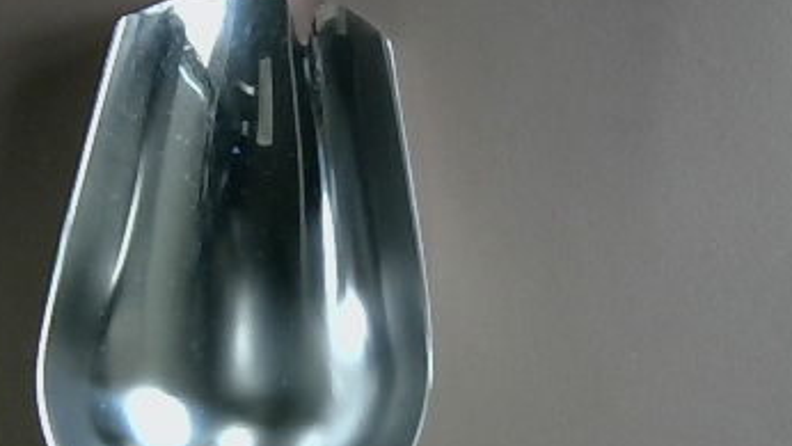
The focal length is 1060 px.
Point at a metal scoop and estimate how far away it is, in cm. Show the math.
Location: (234, 360)
Edges: (37, 373), (413, 441)
Size in the image = √((413 − 37)² + (441 − 373)²) = 382 px
True size ≈ 9.5 cm
Depth = focal length × true size / size in the image = 1060 × 9.5 / 382 = 26.4 cm
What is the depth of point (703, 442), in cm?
30.5
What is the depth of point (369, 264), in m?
0.27
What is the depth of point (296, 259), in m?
0.28
